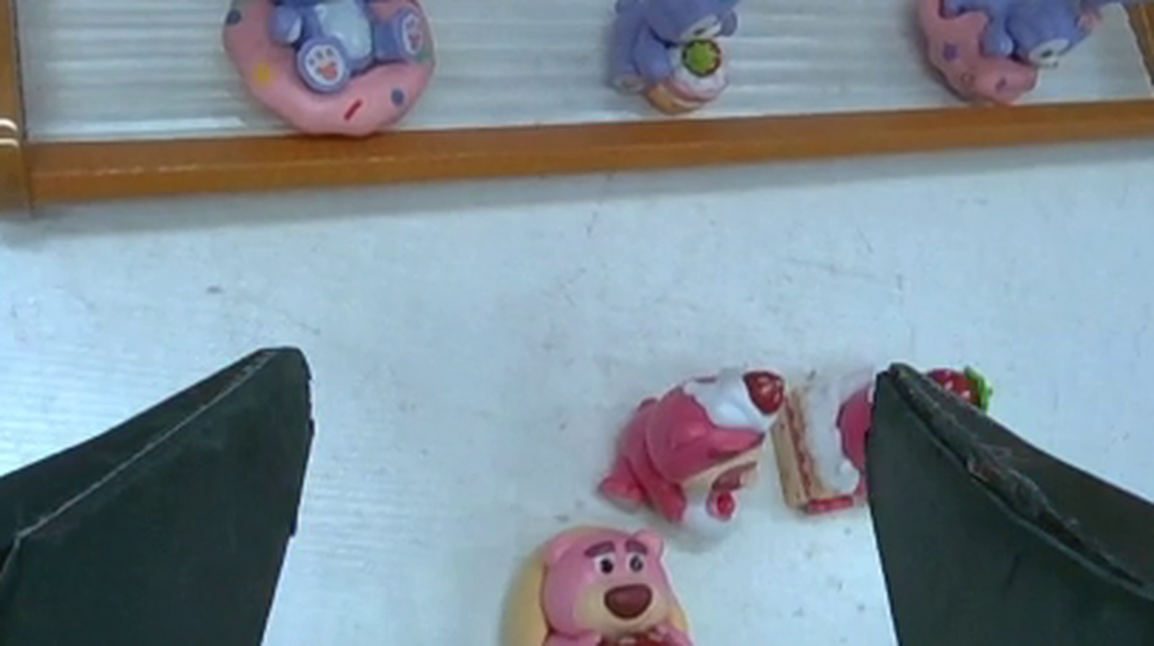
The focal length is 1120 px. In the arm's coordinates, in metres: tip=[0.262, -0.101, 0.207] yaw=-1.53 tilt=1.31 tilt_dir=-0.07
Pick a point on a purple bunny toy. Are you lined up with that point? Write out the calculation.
Purple bunny toy: at (679, 15)
Spot straight below the gripper: (341, 556)
Offset right in the image ≈ 0.078 m
Offset up in the image ≈ 0.167 m
Image right, in the arm's axes = (cos(yaw), sin(yaw)) = (cos(-1.53), sin(-1.53)) = (0.041, -0.999)
Image up, in the arm's axes = (-sin(yaw), cos(yaw)) = (0.999, 0.041)
Move = offset right * image right + offset up * image up = 0.078 * (0.041, -0.999) + 0.167 * (0.999, 0.041) = (0.170, -0.071) m
Goal = tip + move = (0.262, -0.101) + (0.170, -0.071) = (0.432, -0.172) m
Length of the move = sqrt(0.170^2 + (-0.071)^2) = 0.184 m
Lined up (within 0.02 m)? 0.184 >= 0.02, so no
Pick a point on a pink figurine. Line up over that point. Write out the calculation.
Pink figurine: at (687, 457)
Spot straight below the gripper: (341, 556)
Offset right in the image ≈ 0.085 m
Offset up in the image ≈ 0.028 m
Image right, in the arm's axes = (cos(yaw), sin(yaw)) = (cos(-1.53), sin(-1.53)) = (0.041, -0.999)
Image up, in the arm's axes = (-sin(yaw), cos(yaw)) = (0.999, 0.041)
Move = offset right * image right + offset up * image up = 0.085 * (0.041, -0.999) + 0.028 * (0.999, 0.041) = (0.031, -0.084) m
Goal = tip + move = (0.262, -0.101) + (0.031, -0.084) = (0.293, -0.185) m
Length of the move = sqrt(0.031^2 + (-0.084)^2) = 0.090 m
Lined up before moving (within 0.02 m)? 0.090 >= 0.02, so no
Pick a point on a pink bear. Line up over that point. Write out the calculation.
Pink bear: at (605, 590)
Spot straight below the gripper: (341, 556)
Offset right in the image ≈ 0.066 m
Offset up in the image ≈ -0.009 m
Image right, in the arm's axes = (cos(yaw), sin(yaw)) = (cos(-1.53), sin(-1.53)) = (0.041, -0.999)
Image up, in the arm's axes = (-sin(yaw), cos(yaw)) = (0.999, 0.041)
Move = offset right * image right + offset up * image up = 0.066 * (0.041, -0.999) + (-0.009) * (0.999, 0.041) = (-0.006, -0.066) m
Goal = tip + move = (0.262, -0.101) + (-0.006, -0.066) = (0.256, -0.167) m
Length of the move = sqrt((-0.006)^2 + (-0.066)^2) = 0.066 m
Lined up before moving (within 0.02 m)? 0.066 >= 0.02, so no
